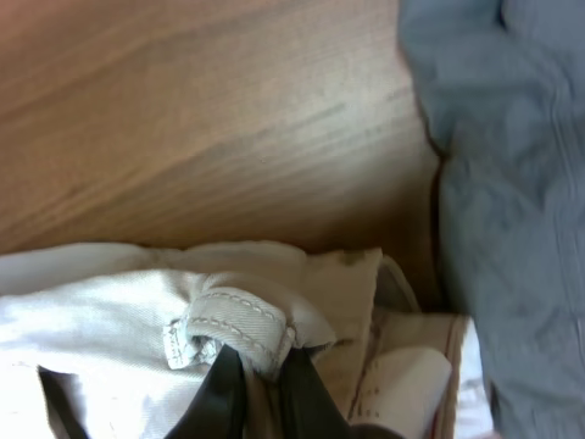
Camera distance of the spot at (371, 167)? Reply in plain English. Approximately 32 centimeters.
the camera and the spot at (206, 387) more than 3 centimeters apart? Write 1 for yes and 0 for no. 1
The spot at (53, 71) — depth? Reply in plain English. Close to 36 centimeters.
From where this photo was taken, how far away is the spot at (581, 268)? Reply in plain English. I'd estimate 27 centimeters.
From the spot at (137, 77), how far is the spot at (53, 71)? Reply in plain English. Roughly 9 centimeters.
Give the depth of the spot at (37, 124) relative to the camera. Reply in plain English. It's about 37 centimeters away.
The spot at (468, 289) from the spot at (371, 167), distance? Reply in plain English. Close to 11 centimeters.
